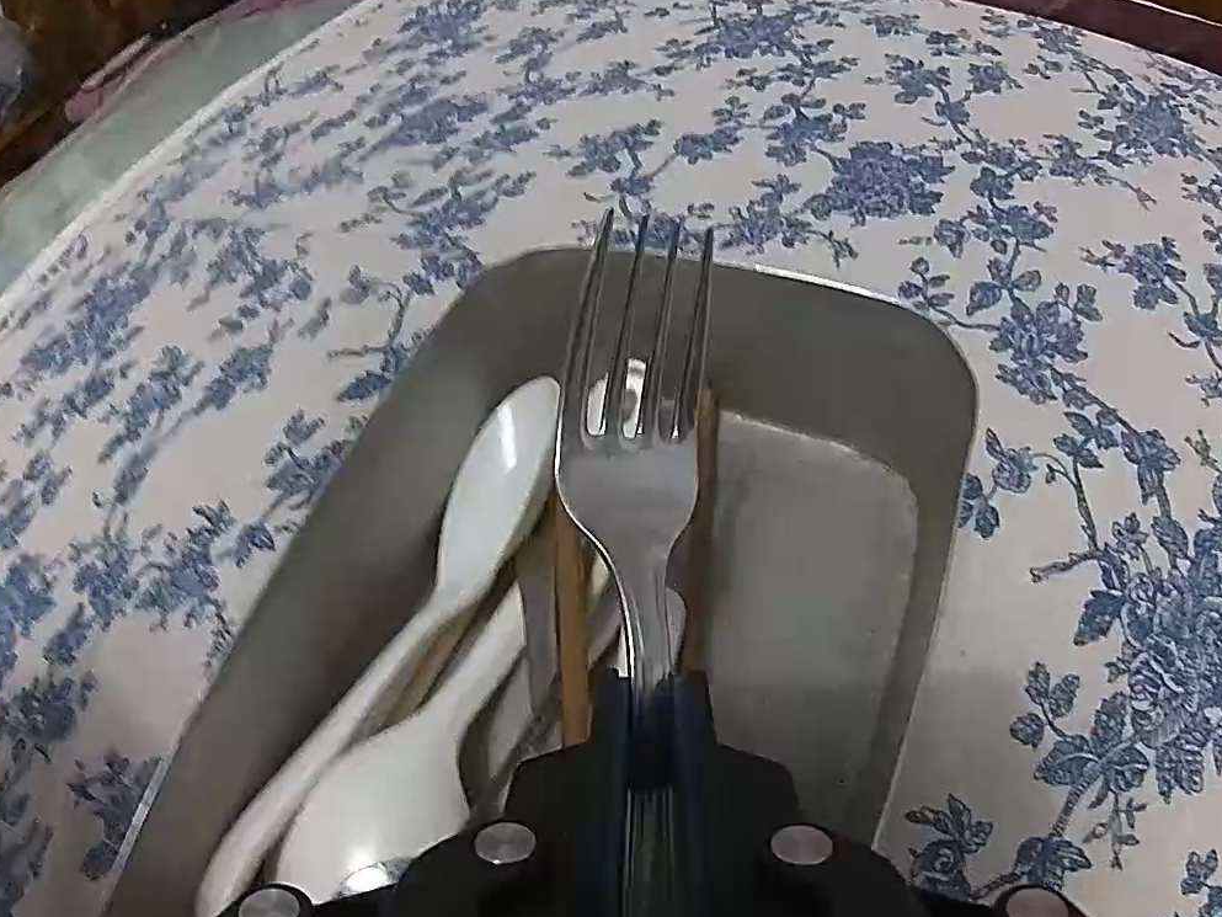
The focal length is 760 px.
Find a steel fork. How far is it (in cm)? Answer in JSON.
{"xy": [624, 476], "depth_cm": 14.6}
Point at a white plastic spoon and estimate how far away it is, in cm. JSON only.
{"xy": [501, 483], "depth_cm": 18.3}
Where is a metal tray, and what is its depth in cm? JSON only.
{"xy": [849, 405], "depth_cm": 18.7}
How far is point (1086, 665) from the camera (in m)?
0.162
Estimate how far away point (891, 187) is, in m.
0.272
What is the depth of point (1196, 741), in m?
0.145
